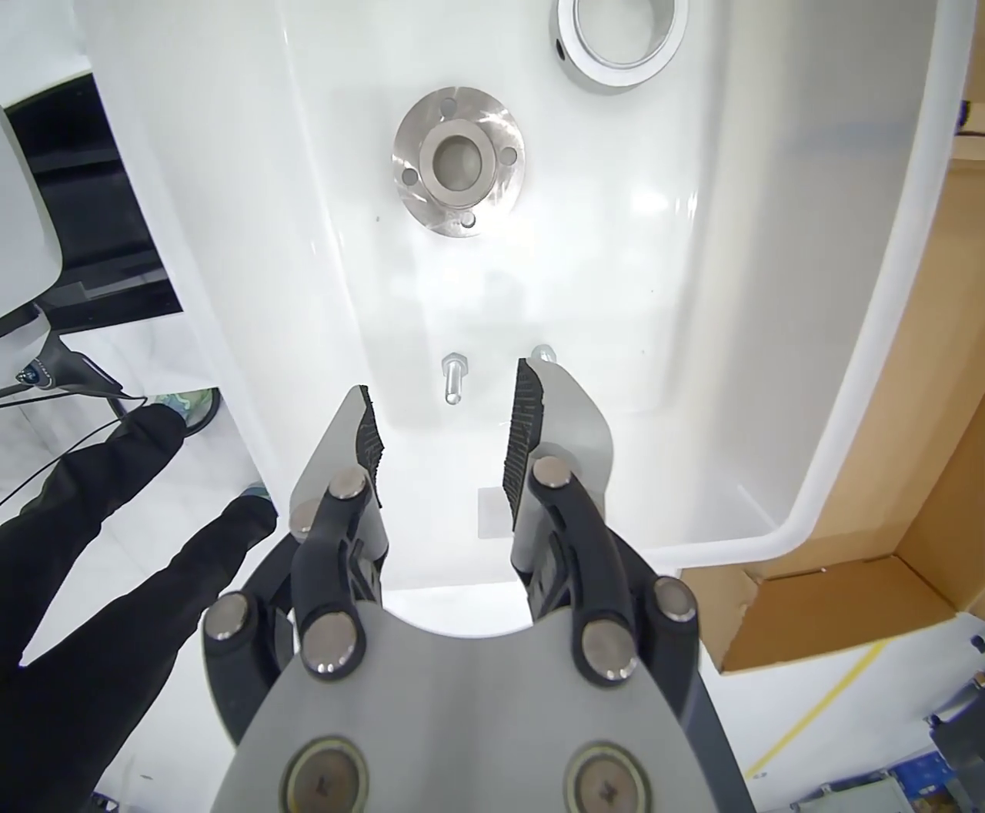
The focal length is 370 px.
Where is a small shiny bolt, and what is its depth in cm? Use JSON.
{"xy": [452, 377], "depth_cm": 20.1}
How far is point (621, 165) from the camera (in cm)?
15.8
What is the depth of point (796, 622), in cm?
26.0
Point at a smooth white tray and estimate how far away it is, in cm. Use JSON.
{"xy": [614, 270], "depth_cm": 18.1}
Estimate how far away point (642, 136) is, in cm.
15.2
